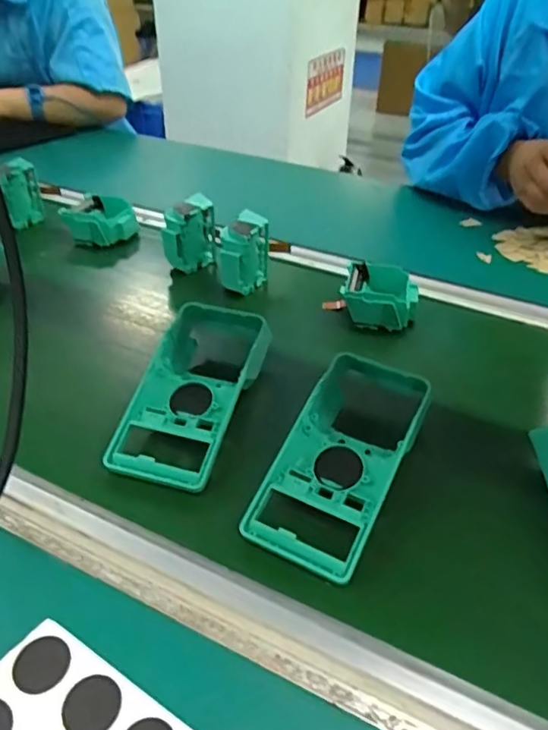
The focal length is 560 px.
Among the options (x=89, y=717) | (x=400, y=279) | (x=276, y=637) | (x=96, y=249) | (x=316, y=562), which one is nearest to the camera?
(x=89, y=717)

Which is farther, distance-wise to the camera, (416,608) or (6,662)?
(416,608)

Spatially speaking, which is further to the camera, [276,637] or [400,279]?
[400,279]

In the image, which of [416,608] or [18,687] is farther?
[416,608]

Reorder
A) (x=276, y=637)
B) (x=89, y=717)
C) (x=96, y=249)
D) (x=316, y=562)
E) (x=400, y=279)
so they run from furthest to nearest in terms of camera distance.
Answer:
1. (x=96, y=249)
2. (x=400, y=279)
3. (x=316, y=562)
4. (x=276, y=637)
5. (x=89, y=717)

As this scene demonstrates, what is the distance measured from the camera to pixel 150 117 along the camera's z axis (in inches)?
66.40

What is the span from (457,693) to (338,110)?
5.798 ft

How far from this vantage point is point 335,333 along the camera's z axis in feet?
2.01

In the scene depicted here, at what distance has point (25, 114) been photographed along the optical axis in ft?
3.52

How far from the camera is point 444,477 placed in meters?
0.42

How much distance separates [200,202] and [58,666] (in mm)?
497

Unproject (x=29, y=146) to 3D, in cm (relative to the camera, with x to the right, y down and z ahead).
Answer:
(-44.0, -39.4, 100.9)

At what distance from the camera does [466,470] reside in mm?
433

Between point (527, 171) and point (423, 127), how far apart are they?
0.24 meters

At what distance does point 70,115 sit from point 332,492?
1.01 metres

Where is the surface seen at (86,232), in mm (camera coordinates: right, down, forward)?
(-239, -169, 716)

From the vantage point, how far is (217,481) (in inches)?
16.75

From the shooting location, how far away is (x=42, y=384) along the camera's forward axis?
0.56m

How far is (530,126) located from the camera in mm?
745

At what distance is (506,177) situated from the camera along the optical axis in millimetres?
757

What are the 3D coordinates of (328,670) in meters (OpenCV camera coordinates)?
(0.030, 0.171, 0.314)

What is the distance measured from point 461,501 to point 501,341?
0.26 m

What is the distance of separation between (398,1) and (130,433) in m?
2.39
